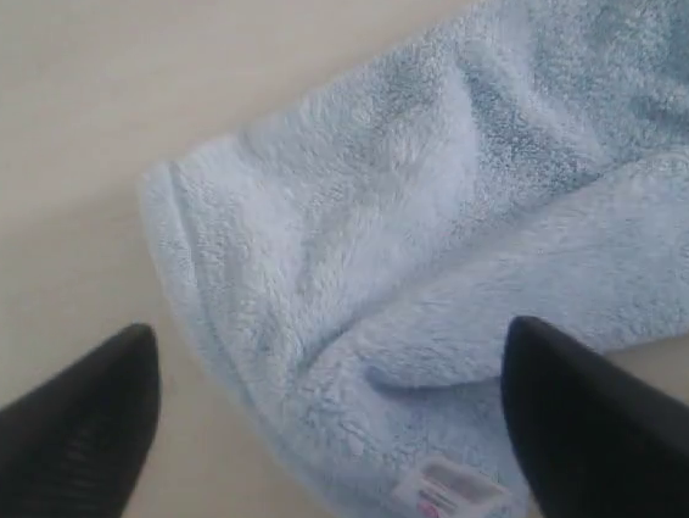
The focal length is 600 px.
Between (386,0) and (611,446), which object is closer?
(611,446)

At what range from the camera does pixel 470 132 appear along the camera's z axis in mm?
271

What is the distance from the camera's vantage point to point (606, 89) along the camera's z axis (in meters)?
0.264

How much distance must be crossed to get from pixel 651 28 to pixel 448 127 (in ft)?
0.319

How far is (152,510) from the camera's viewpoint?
30.2cm

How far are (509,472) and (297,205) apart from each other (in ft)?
0.471

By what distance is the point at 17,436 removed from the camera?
0.240 feet

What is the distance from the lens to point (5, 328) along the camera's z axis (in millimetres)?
331

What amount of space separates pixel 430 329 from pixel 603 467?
0.485ft

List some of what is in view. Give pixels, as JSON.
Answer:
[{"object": "small white rectangular printed label", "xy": [449, 497]}]

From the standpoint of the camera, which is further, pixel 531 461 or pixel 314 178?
pixel 314 178

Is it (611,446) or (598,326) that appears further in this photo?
(598,326)

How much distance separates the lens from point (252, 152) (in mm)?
293

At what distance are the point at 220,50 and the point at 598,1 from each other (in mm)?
186

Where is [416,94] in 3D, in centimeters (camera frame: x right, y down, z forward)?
(3.4, -7.7, 27.9)

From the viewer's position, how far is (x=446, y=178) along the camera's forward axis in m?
0.266

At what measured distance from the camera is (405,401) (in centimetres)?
23.9

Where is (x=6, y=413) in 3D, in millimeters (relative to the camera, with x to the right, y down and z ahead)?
(-45, 20, 80)
